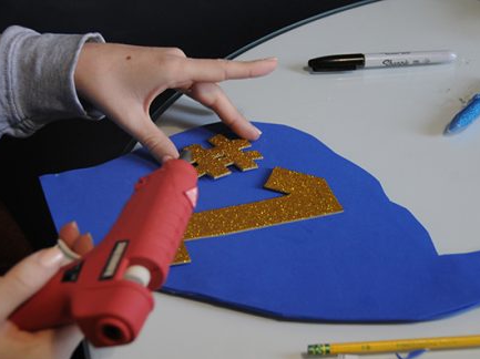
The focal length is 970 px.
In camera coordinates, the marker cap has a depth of 36.5 inches.
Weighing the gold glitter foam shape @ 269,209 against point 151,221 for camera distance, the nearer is point 151,221.
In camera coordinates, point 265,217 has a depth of 30.6 inches.
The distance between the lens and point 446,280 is 28.8 inches.
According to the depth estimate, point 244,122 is 33.6 inches from the camera.
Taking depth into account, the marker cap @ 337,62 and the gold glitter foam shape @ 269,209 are 8.2 inches apart.
